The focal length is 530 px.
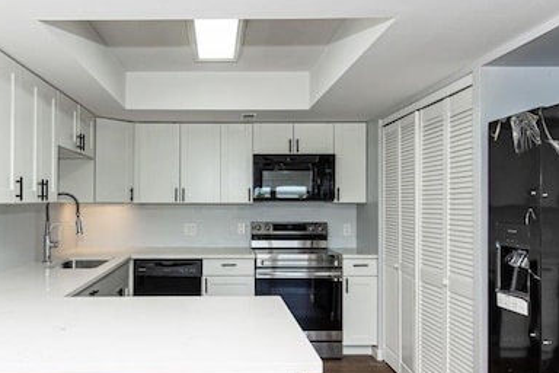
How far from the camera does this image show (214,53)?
314 centimetres

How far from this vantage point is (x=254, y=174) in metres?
4.48

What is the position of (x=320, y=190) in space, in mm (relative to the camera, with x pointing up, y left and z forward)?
(-38, -343, 4497)

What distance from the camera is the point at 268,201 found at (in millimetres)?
4493

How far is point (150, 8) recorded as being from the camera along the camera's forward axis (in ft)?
6.32

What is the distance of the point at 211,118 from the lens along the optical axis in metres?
4.37

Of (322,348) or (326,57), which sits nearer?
(326,57)

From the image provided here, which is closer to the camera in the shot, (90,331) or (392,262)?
(90,331)

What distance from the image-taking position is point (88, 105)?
12.1 ft

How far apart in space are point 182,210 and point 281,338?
11.1 ft

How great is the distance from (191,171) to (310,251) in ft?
4.19

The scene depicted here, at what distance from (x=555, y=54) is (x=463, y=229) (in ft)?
3.07

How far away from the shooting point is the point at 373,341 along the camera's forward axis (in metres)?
4.36

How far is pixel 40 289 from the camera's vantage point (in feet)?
8.17

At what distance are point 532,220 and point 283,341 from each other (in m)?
1.29

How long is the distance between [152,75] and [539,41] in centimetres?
256

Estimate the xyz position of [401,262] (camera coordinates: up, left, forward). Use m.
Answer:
(-0.56, -0.87, 3.85)

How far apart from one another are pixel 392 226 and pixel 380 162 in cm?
55

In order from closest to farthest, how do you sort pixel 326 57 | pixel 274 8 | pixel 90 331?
pixel 90 331
pixel 274 8
pixel 326 57

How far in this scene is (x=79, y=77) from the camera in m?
2.90

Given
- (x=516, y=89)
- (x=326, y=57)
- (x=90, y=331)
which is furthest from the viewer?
(x=326, y=57)

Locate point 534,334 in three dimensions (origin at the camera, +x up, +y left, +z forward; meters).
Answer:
(-0.61, -1.05, 2.21)
